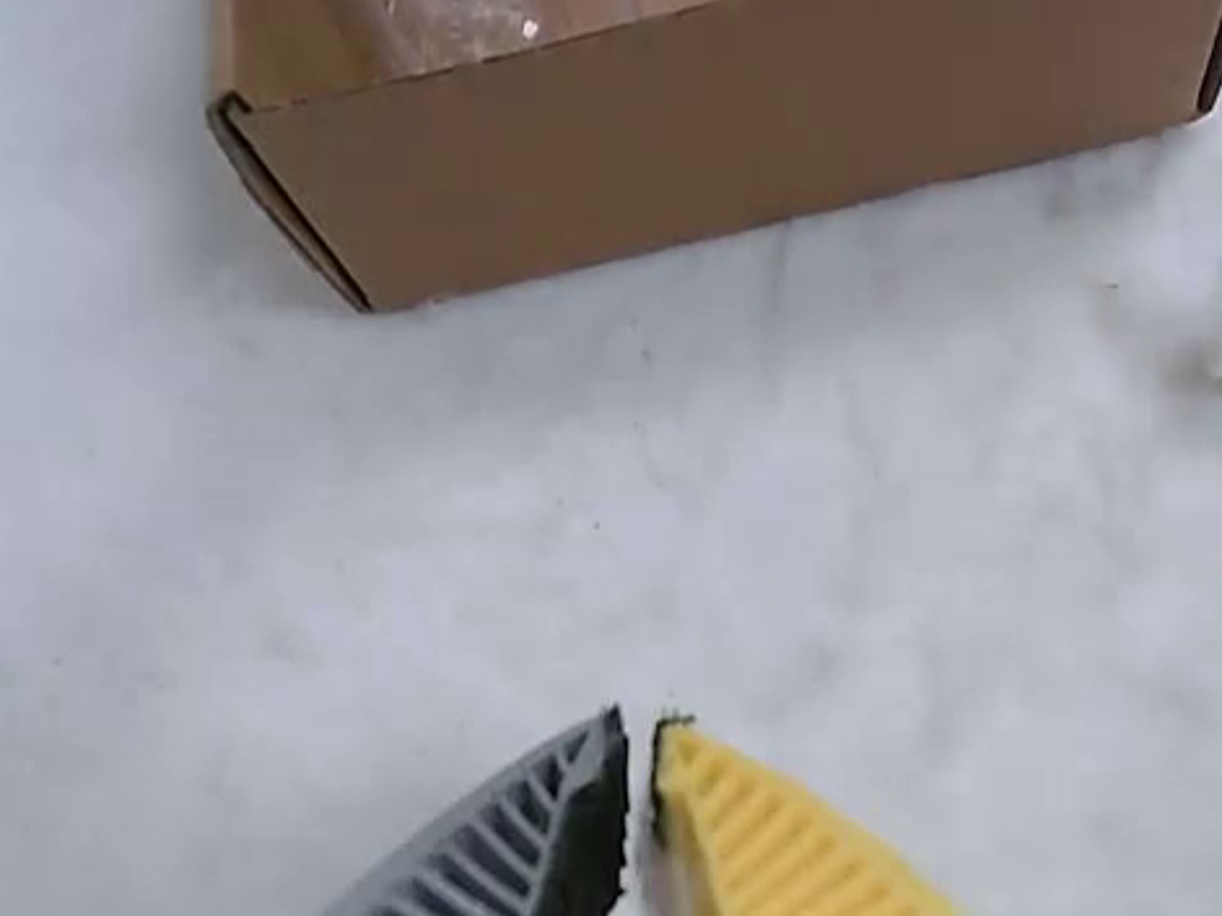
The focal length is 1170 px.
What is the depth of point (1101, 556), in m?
0.179
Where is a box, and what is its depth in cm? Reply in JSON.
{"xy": [727, 94], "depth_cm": 18.2}
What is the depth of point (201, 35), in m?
0.260
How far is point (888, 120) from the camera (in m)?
0.193
